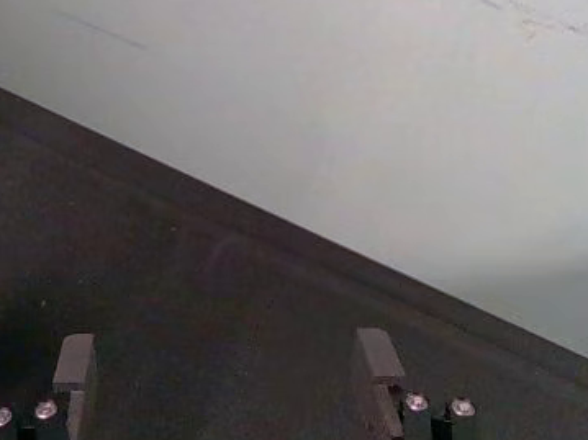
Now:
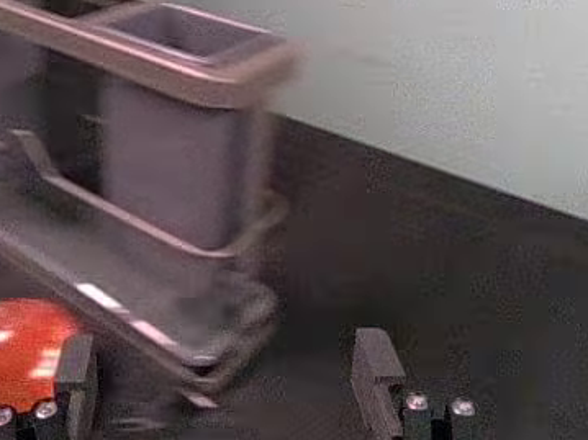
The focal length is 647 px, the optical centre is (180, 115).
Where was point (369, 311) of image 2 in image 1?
[27, 332]
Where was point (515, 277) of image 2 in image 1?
[204, 283]
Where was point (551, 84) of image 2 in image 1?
[264, 72]
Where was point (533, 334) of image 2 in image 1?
[214, 354]
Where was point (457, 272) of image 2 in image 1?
[143, 278]
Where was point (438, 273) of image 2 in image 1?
[120, 280]
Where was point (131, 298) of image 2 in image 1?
out of view
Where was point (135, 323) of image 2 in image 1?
out of view
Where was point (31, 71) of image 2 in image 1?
out of view
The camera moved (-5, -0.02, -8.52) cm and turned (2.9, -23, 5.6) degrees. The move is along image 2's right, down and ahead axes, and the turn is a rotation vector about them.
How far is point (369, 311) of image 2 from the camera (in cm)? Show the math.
Same point in image 1: (27, 332)
Lens distortion: small
Without the rotation = (27, 332) rotated by (-2.9, 23, -5.6) degrees = (314, 369)
Parallax in y = 369 - 311 = 58 px
Pixels from centre = 369 - 115 = 254 px
Depth = (focal length · move down - pixels from centre · move ahead) / parallax = (647 · (-0.02) - 254 · (-8.52)) / 58 = (-12.94 - (-2164.08)) / 58 = 2151.14 / 58 = 37.1 cm
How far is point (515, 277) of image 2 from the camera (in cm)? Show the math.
Same point in image 1: (204, 283)
Lens distortion: small
Without the rotation = (204, 283) rotated by (-2.9, 23, -5.6) degrees = (507, 322)
Parallax in y = 322 - 277 = 45 px
Pixels from centre = 322 - 115 = 207 px
Depth = (focal length · move down - pixels from centre · move ahead) / parallax = (647 · (-0.02) - 207 · (-8.52)) / 45 = (-12.94 - (-1763.64)) / 45 = 1750.7 / 45 = 38.9 cm
